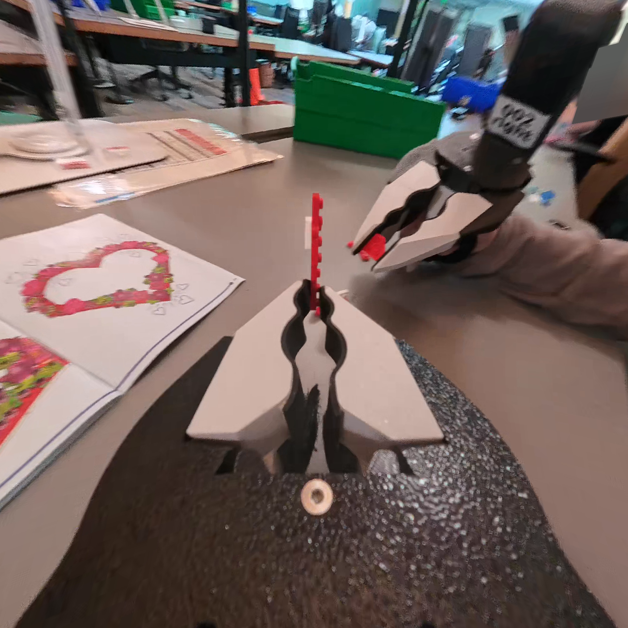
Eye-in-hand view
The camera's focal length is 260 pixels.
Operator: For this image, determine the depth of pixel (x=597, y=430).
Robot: around 19.9 cm
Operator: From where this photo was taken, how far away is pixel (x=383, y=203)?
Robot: around 19.7 cm
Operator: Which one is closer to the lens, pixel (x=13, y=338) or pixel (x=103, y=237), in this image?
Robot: pixel (x=13, y=338)
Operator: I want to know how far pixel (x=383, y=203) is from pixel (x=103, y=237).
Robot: around 24.9 cm
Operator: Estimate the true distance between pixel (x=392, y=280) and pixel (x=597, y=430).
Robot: around 19.7 cm
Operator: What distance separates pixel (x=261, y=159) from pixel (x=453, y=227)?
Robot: around 34.6 cm
